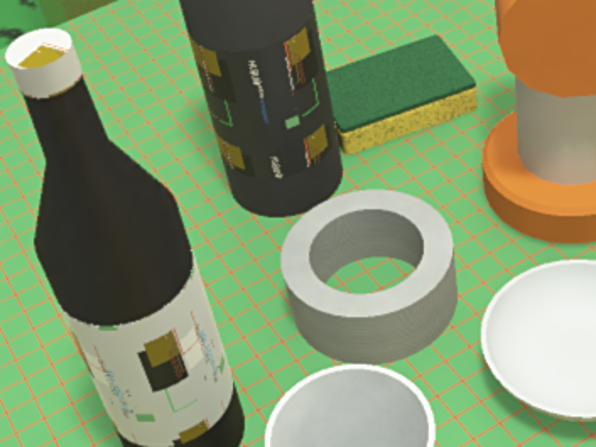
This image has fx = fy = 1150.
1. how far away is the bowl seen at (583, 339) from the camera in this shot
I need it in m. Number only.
0.731
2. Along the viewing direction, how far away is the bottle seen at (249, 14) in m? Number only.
0.731
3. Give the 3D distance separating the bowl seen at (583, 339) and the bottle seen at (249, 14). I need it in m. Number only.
0.297
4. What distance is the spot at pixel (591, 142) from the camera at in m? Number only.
0.759
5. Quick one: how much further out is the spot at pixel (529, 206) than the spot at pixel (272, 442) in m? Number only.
0.157
